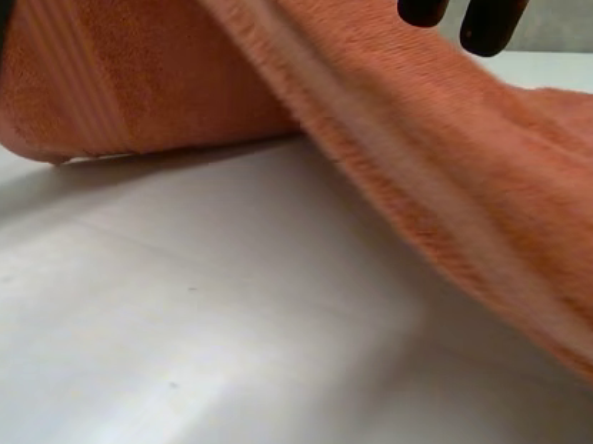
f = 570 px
Which sits closer to the camera, the point at (113,253) or the point at (522,63), in this frame?
Options: the point at (522,63) | the point at (113,253)
the point at (113,253)
How far does the point at (440,327) lie from the point of view of this shot?
Options: 218 mm | 119 mm | 398 mm | 65 mm
218 mm
Please tell me the depth of the point at (400,374) as seen from the camera.
Options: 198 mm | 300 mm
198 mm
Determine the distance from the point at (299,436) to the point at (440,327).
Options: 32 mm | 48 mm | 21 mm | 72 mm
72 mm
The point at (112,327) — depth?
Options: 938 mm | 229 mm | 1899 mm | 463 mm
229 mm
How far is the point at (236,373) from me, looking through this camera?
Options: 203 mm | 440 mm
203 mm
